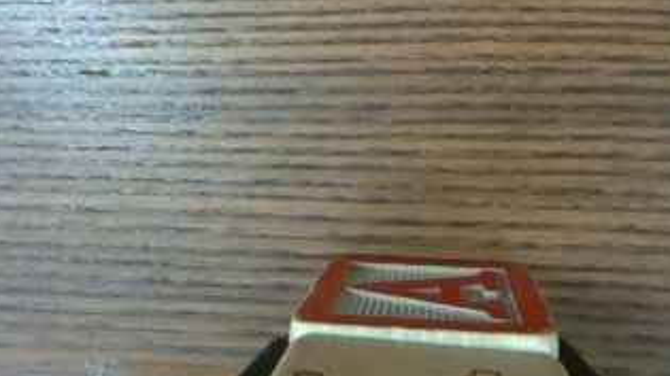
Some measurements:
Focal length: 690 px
| spatial distance the surface at (124, 336) to the surface at (194, 156) | 3.2 cm |
| the surface at (235, 268) camera range | 11.3 cm |
| line length the surface at (235, 268) to the surface at (577, 96) | 5.9 cm |
| measured depth of the surface at (194, 156) | 11.2 cm |
| the surface at (124, 336) depth | 11.8 cm |
| camera range to the surface at (454, 18) | 10.1 cm |
